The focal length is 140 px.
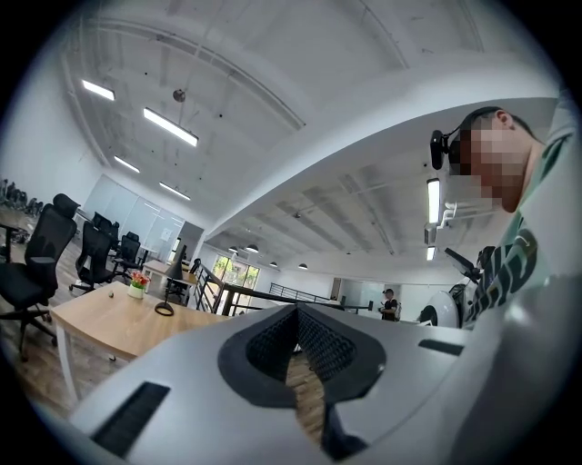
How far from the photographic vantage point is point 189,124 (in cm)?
221.3

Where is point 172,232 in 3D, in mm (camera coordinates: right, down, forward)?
(-4796, -151, 4437)

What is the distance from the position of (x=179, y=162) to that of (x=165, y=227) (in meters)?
2.565

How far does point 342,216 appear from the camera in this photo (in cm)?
430.1

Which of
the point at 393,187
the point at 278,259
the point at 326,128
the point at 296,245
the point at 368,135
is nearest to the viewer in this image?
the point at 368,135

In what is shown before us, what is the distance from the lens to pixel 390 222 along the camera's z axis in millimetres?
3521

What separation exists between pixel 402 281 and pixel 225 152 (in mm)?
7629

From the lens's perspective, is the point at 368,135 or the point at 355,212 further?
the point at 355,212

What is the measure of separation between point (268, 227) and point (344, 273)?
4500 mm

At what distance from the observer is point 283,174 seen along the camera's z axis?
4.777 feet

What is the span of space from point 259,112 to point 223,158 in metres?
1.818

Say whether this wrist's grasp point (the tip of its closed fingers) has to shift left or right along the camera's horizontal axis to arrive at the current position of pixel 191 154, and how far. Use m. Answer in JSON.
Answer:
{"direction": "left", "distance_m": 3.015}

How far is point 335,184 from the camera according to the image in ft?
10.222

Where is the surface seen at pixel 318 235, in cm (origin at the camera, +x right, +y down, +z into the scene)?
(115.3, -0.5, 616.2)

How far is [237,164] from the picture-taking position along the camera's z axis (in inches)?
130.01

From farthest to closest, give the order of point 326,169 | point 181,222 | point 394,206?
point 181,222 > point 394,206 > point 326,169

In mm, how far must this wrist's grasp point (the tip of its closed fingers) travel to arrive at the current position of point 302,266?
7418

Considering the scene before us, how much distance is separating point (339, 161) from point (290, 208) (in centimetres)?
396.5

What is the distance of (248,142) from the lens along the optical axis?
2555 mm

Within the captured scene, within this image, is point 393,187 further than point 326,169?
Yes

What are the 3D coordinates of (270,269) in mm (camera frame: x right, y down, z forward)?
(-1486, 2200, 8802)

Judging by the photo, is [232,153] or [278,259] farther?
[278,259]

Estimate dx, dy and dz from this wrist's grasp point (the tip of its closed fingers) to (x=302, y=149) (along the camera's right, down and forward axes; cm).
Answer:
(9.5, -103.3, 129.4)

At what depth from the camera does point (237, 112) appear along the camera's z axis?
6.301 ft

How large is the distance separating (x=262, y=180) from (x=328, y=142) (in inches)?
53.88

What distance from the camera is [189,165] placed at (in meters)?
3.659

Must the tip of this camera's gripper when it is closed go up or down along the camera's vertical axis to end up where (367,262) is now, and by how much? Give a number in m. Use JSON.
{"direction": "down", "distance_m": 1.246}
